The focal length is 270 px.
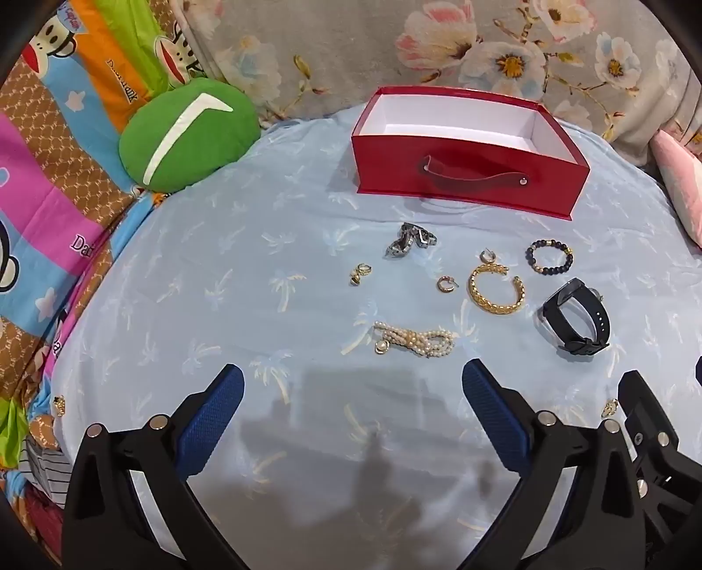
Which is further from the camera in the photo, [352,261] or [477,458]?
[352,261]

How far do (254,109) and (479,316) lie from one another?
709 mm

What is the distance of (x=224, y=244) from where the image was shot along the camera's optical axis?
0.346 m

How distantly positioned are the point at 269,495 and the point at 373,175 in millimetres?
379

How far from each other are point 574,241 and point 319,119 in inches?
24.66

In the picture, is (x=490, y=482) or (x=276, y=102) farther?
(x=276, y=102)

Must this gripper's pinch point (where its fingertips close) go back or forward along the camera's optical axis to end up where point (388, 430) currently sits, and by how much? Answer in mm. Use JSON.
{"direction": "forward", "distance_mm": 50}

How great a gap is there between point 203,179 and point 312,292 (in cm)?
47.1

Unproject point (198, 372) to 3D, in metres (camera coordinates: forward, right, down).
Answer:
(0.228, -0.151, 0.088)

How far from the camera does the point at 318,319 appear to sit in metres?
0.251

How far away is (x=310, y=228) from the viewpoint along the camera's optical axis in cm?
33.8

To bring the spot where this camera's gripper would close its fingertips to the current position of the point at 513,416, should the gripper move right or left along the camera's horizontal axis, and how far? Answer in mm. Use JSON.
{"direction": "right", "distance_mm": 52}

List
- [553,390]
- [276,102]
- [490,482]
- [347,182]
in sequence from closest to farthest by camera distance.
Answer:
[490,482], [553,390], [347,182], [276,102]

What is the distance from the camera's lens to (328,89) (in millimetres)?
522

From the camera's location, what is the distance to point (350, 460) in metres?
0.169

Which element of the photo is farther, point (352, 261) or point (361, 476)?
point (352, 261)

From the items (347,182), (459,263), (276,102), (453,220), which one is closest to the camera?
(459,263)

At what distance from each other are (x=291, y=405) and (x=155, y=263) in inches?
12.99

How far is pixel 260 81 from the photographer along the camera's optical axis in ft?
1.650

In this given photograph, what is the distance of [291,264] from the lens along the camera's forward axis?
0.301 metres

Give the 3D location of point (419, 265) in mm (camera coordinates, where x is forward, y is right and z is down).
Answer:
(275, 71, -21)

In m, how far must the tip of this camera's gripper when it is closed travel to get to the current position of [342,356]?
0.098

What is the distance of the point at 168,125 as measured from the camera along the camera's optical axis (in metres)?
0.435

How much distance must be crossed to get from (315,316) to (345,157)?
1.083ft

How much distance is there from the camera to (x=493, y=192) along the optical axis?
0.310 metres

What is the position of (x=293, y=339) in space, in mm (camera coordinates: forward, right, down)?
(241, -53, 50)

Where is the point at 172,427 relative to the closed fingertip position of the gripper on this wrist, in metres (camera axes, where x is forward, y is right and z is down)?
(-0.069, -0.056, 0.010)
